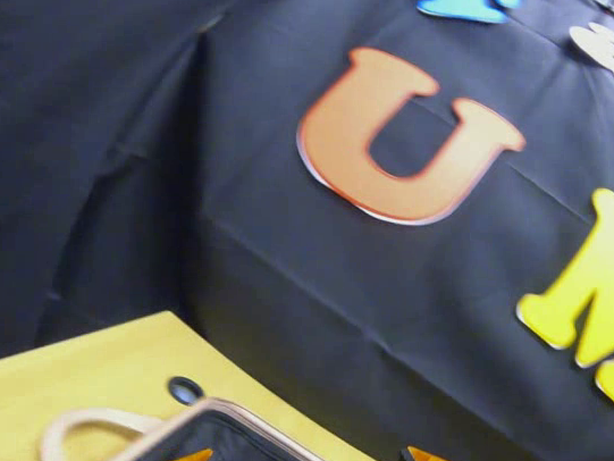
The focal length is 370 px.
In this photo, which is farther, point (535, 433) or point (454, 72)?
point (454, 72)

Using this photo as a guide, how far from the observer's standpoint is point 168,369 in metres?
0.411

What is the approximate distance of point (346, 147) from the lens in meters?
0.526

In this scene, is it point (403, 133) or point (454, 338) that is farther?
point (403, 133)

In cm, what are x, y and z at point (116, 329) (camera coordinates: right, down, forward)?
(-25.8, 13.8, 42.2)

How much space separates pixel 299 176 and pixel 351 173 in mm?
76

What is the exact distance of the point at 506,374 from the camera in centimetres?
43.1

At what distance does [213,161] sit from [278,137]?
0.107m

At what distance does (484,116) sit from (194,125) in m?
0.452

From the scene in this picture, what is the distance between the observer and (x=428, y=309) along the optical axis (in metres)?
0.471

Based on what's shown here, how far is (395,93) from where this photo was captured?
528 mm

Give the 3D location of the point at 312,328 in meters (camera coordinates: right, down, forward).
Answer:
(0.008, 0.157, 0.497)

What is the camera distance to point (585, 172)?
0.454 metres

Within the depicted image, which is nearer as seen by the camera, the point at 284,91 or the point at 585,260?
the point at 585,260

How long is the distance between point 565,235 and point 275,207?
0.438 metres

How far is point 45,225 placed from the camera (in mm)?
503

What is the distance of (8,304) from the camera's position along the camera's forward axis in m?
0.486

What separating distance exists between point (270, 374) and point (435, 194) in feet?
1.271

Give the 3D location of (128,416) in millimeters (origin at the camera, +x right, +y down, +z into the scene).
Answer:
(-175, 190, 273)

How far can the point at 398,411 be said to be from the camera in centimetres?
45.6

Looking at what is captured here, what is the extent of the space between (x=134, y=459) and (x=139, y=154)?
52.0cm
